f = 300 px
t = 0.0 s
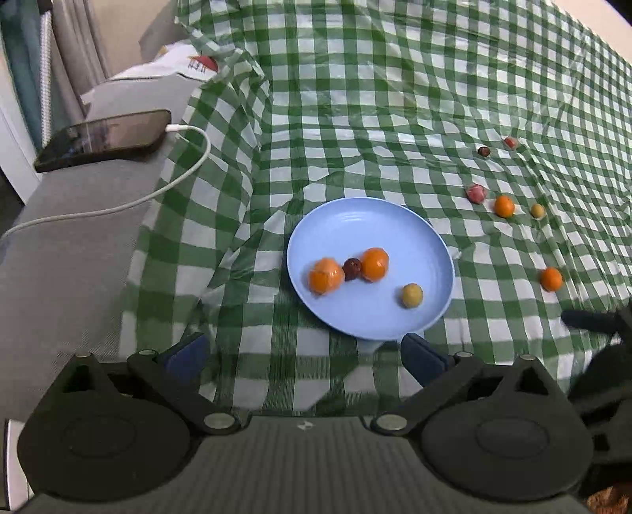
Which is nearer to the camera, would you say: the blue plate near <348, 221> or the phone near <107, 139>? the phone
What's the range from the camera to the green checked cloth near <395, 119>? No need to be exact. 21 inches
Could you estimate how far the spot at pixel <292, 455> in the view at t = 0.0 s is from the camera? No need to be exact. 2 inches
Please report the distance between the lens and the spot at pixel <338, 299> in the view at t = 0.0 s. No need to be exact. 13 inches
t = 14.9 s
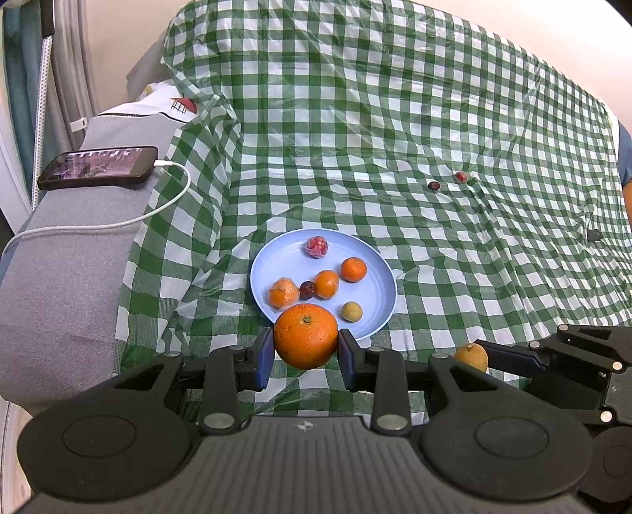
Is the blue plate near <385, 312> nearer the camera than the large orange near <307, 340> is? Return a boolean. false
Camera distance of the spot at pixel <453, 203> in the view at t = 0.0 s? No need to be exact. 17 inches
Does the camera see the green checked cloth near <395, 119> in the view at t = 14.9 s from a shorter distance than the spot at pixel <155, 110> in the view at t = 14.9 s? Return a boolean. false
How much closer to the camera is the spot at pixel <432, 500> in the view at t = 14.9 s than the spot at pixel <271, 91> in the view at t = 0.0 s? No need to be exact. 20 inches
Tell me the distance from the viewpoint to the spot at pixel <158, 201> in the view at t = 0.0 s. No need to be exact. 9 inches
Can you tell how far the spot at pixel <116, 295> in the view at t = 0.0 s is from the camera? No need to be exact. 7 inches
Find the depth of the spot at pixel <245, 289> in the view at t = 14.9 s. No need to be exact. 15 inches
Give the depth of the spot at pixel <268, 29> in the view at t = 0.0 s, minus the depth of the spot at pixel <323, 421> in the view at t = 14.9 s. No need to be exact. 15 inches
